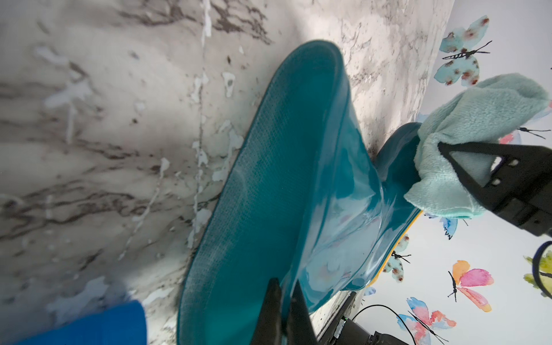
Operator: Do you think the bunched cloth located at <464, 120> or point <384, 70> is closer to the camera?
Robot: the bunched cloth located at <464, 120>
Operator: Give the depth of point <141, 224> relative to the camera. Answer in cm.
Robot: around 7.9 cm
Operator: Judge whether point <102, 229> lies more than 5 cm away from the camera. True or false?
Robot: true
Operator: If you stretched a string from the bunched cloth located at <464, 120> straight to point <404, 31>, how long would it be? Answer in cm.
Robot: around 13.7 cm
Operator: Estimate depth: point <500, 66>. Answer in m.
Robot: around 0.467 m
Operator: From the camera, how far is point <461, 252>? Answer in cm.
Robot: around 53.8 cm
